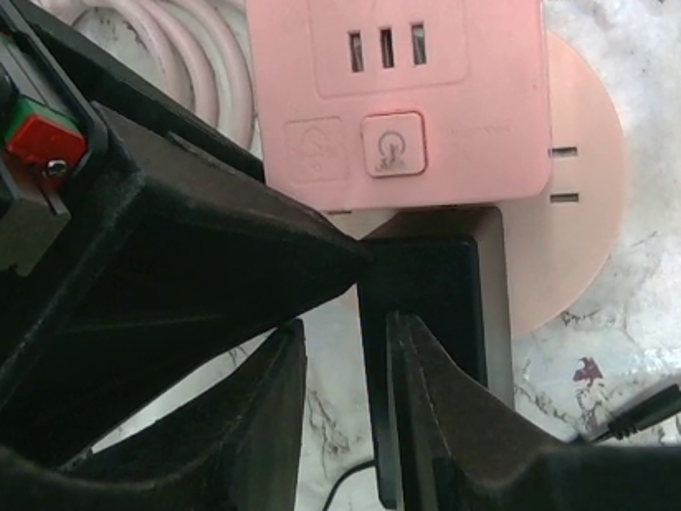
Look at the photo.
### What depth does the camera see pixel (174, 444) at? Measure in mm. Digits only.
80

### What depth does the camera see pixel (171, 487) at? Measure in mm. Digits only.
55

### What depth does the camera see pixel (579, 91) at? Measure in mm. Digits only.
170

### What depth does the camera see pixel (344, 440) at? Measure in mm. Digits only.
247

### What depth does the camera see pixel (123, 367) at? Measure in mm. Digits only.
120

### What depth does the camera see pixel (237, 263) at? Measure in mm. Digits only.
116

